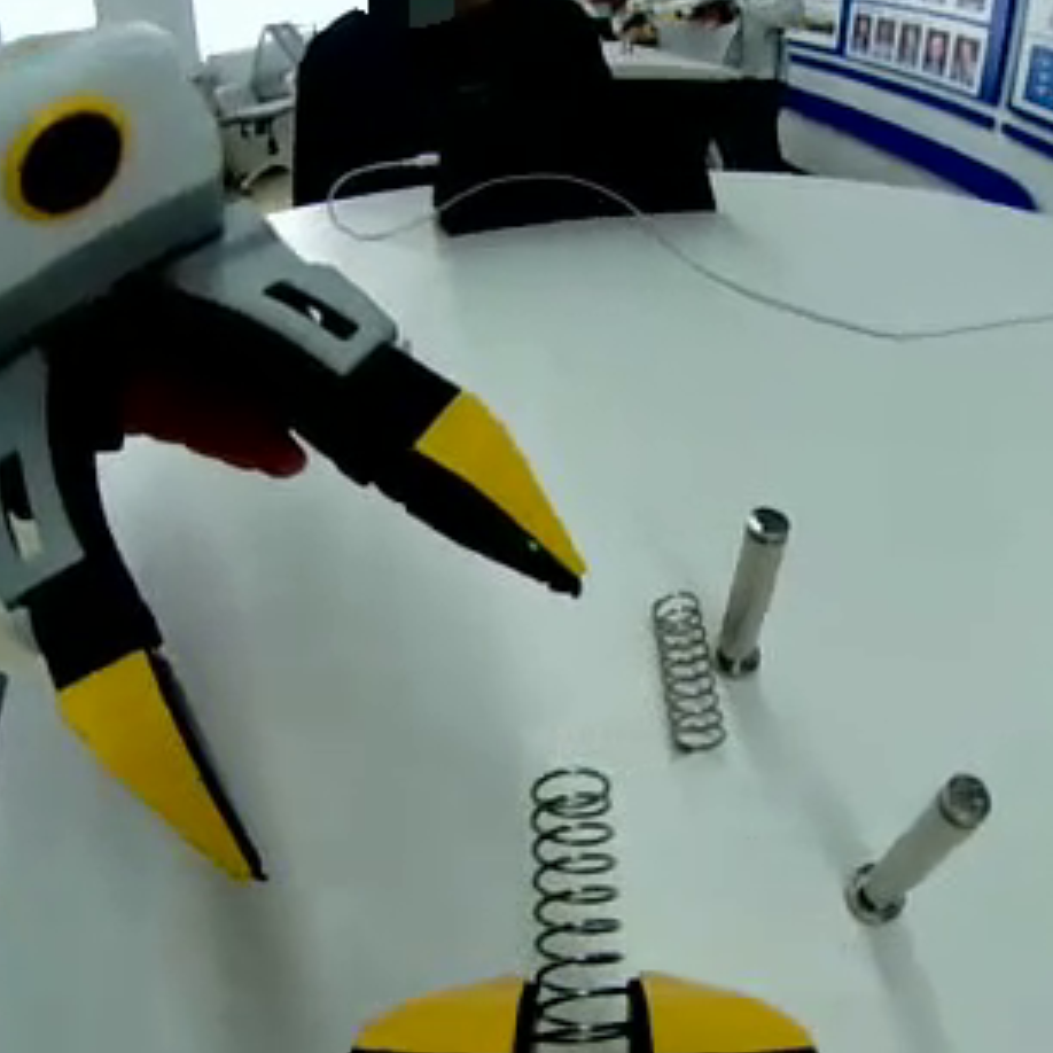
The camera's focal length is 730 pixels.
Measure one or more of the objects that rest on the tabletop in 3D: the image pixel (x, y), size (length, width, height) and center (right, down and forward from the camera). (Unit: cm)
1. silver metal pin: [875, 892]; [1.3, 1.1, 5.7]; [8.8, 7.4, 13.6] cm
2. silver metal pin: [765, 531]; [1.2, 1.0, 5.7]; [6.3, 2.1, 19.7] cm

